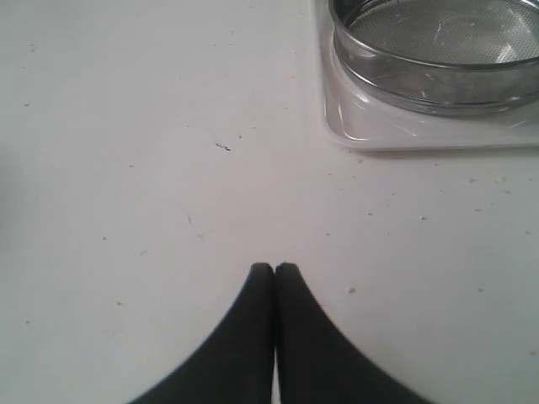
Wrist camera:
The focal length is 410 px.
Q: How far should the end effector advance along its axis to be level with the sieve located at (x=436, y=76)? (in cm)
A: About 19.2 centimeters
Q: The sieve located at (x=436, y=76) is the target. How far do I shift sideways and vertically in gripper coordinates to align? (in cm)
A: Right by 11.3 centimeters, up by 4.0 centimeters
